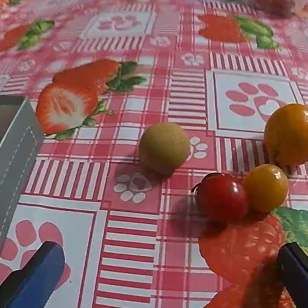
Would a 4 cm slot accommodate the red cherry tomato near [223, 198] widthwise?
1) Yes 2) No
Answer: 1
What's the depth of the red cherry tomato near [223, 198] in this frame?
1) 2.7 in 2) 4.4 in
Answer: 2
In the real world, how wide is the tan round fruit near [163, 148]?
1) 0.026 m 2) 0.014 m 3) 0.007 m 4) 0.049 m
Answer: 1
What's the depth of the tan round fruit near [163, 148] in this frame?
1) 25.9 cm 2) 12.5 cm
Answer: 2
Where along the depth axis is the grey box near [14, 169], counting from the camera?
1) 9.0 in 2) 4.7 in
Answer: 2
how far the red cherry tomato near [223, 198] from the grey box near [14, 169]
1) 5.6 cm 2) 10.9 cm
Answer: 2
